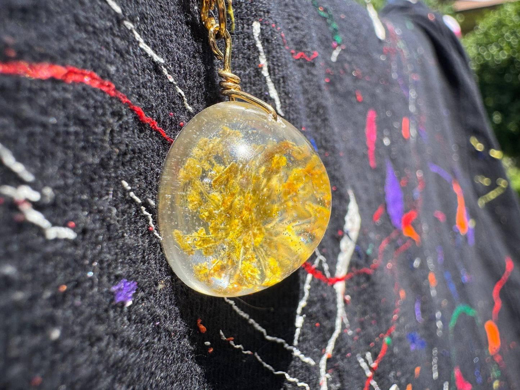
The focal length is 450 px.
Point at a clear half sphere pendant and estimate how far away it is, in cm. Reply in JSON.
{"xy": [240, 201], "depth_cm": 6.2}
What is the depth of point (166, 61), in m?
0.07
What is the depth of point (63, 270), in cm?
5.4
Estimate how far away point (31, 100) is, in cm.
5.2
